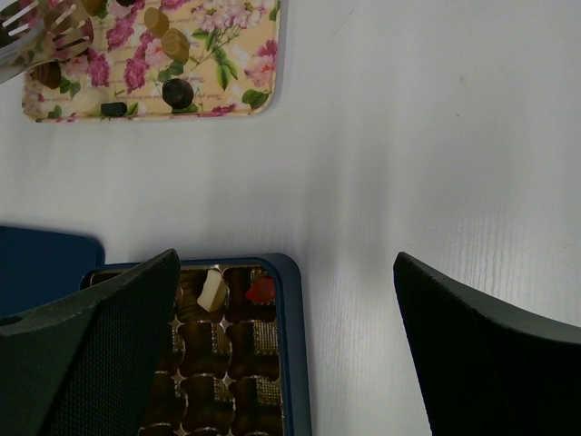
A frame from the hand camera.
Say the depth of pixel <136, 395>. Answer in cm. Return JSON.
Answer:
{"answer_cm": 11.0}
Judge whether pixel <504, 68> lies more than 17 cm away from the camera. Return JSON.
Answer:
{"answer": true}
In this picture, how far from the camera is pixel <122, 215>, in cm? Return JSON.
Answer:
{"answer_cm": 36.2}
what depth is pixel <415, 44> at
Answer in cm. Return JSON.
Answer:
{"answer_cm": 28.7}
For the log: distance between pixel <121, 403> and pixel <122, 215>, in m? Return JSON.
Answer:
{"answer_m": 0.296}
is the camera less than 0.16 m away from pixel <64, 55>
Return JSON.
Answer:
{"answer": false}
